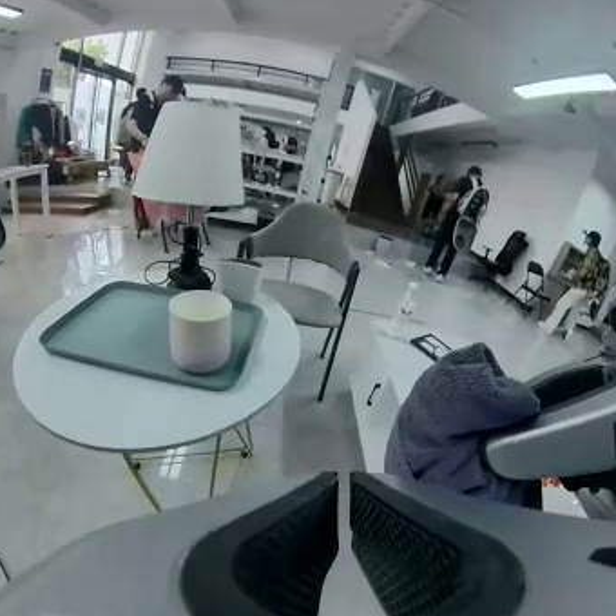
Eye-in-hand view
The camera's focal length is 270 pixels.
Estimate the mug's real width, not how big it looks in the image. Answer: About 81 millimeters
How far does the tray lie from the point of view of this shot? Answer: About 363 millimeters
